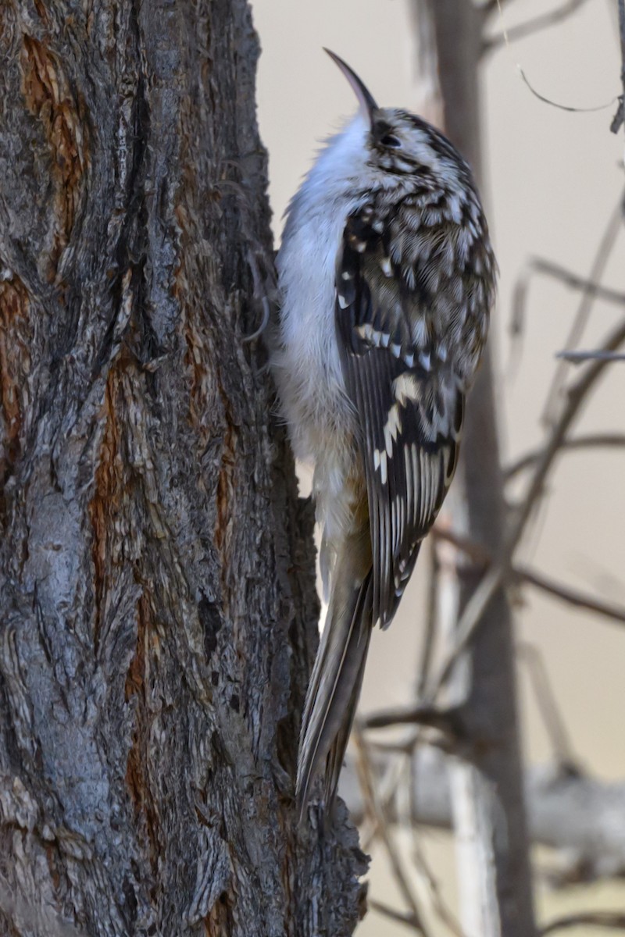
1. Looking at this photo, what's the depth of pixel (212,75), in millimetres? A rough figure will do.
around 229 millimetres
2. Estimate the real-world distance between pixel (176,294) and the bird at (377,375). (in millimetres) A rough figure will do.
around 50 millimetres
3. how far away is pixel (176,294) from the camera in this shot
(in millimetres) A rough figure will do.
around 212 millimetres
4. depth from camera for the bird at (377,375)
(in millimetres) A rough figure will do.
around 253 millimetres
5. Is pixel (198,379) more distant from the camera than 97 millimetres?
yes
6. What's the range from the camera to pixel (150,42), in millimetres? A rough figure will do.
around 217 millimetres
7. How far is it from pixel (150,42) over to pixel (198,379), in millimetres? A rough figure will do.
around 46 millimetres
